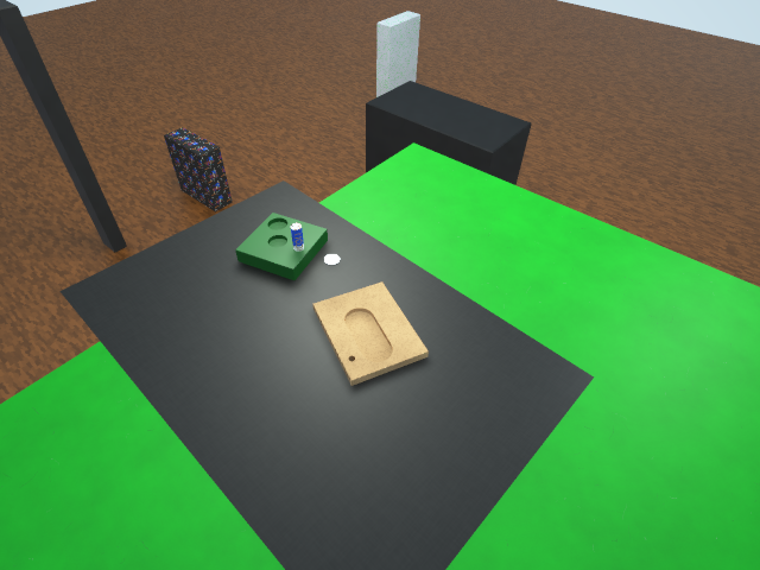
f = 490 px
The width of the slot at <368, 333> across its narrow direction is 3.6 cm.
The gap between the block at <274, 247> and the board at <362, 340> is 5.7 cm.
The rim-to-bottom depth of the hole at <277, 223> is 0.7 cm.
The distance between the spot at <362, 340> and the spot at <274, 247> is 18.6 cm.
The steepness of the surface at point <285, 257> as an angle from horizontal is 0 deg.
